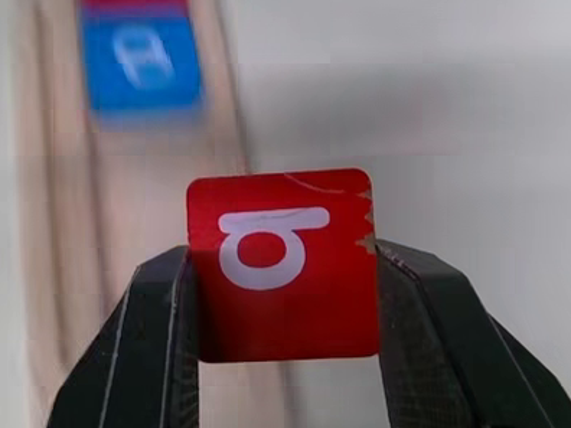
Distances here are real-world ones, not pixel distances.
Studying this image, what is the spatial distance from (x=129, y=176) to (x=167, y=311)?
99 mm

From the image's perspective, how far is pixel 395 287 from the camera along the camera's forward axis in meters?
0.086

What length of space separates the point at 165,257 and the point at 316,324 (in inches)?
1.09

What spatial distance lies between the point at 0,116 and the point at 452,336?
0.149 metres

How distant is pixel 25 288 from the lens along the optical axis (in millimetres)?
148

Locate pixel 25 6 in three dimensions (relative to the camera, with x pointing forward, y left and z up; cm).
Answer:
(17.8, 8.5, 6.8)

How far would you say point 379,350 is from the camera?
0.096 meters

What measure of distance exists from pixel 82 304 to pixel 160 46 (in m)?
0.081

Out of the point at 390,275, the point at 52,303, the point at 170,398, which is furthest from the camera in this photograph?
the point at 52,303

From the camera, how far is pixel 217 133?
0.564 feet

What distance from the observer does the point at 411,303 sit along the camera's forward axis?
77 millimetres

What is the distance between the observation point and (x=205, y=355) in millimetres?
96

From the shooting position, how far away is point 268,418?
5.66 inches

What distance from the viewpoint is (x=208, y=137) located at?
0.171 meters

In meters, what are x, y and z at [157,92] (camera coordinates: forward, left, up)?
(0.168, 0.038, 0.036)

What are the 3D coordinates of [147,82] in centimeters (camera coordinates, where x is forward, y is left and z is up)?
(16.8, 4.2, 4.0)

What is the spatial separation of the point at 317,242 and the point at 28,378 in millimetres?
93

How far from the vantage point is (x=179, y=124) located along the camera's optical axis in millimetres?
171

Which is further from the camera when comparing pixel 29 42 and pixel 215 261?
pixel 29 42

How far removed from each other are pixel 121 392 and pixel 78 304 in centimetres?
9.5

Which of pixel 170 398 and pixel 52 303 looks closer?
pixel 170 398

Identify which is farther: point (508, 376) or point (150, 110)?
point (150, 110)

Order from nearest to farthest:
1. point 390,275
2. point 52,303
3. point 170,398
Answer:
1. point 170,398
2. point 390,275
3. point 52,303
